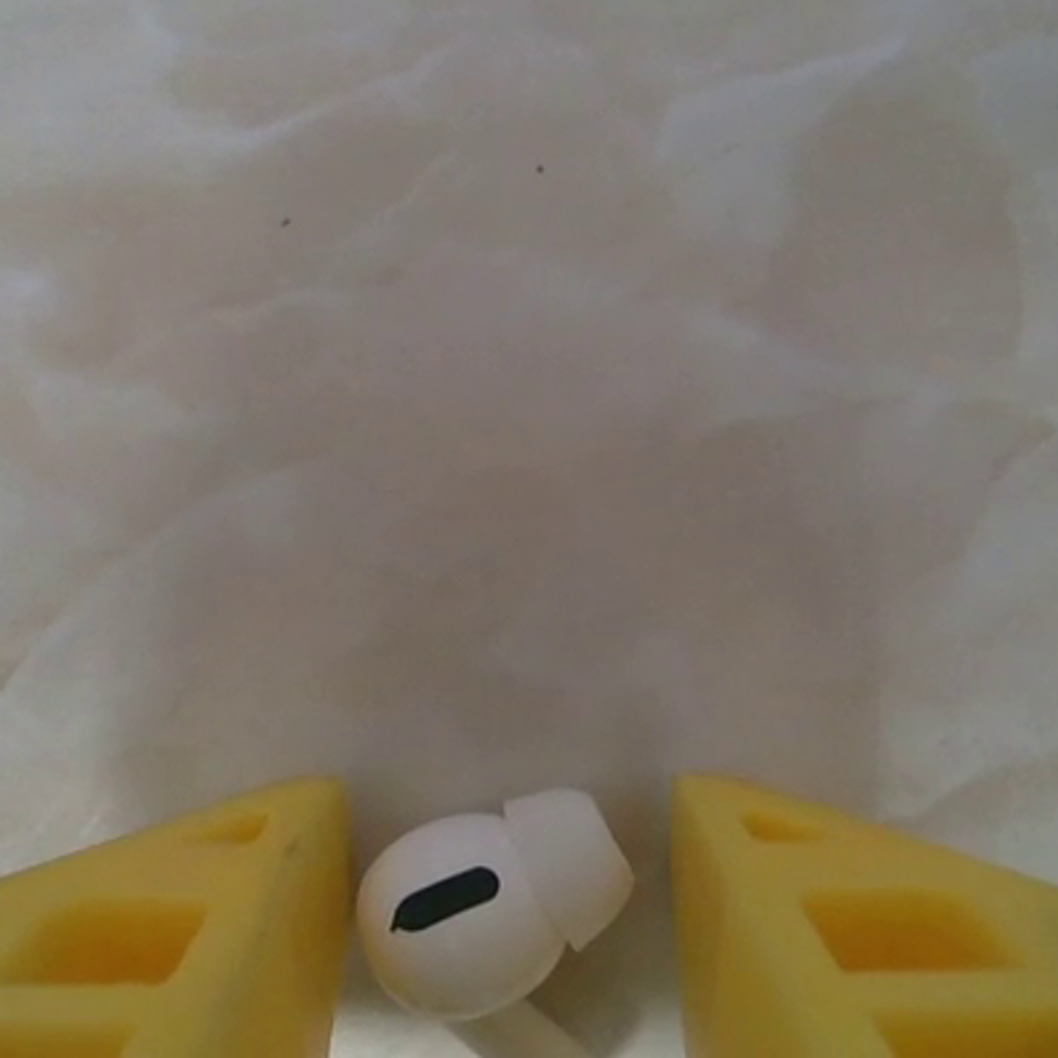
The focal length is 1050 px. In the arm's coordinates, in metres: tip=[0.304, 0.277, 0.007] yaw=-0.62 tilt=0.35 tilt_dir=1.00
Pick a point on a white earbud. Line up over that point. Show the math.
White earbud: at (451, 912)
Spot straight below the gripper: (508, 825)
Error right in the image: about -0.005 m
Error up in the image: about -0.003 m
Image right, in the arm's axes = (cos(yaw), sin(yaw)) = (cos(-0.62), sin(-0.62)) = (0.814, -0.581)
Image up, in the arm's axes = (-sin(yaw), cos(yaw)) = (0.581, 0.814)
Move = error right * image right + error up * image up = -0.005 * (0.814, -0.581) + (-0.003) * (0.581, 0.814) = (-0.006, 0.000) m
Goal = tip + move = (0.304, 0.277) + (-0.006, 0.000) = (0.298, 0.277) m
Length of the move = sqrt((-0.006)^2 + 0.000^2) = 0.006 m
Lined up already (within 0.02 m)? 0.006 < 0.02, so yes
